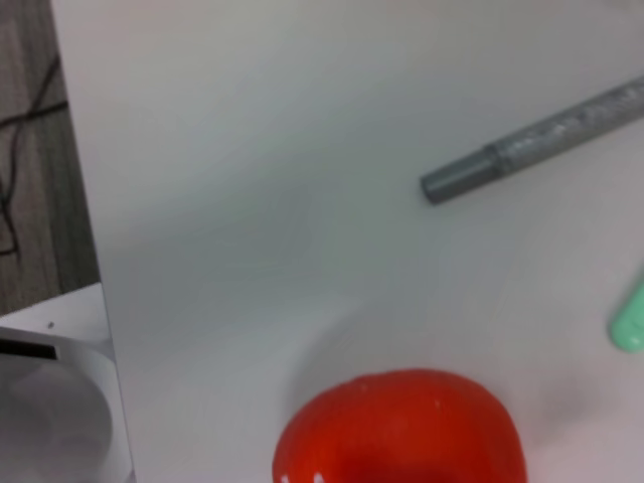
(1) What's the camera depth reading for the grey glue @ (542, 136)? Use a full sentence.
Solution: The z-distance from the camera to the grey glue @ (542, 136) is 25.2 cm.
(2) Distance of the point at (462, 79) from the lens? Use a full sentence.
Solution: Looking through the camera, the point at (462, 79) is about 27.6 cm away.
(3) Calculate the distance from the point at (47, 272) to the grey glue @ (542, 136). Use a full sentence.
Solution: Measured point to point, the point at (47, 272) and the grey glue @ (542, 136) are 114.9 cm apart.
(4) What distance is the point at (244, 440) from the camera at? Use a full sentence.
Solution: Seen from the camera, the point at (244, 440) lies at a depth of 25.4 cm.
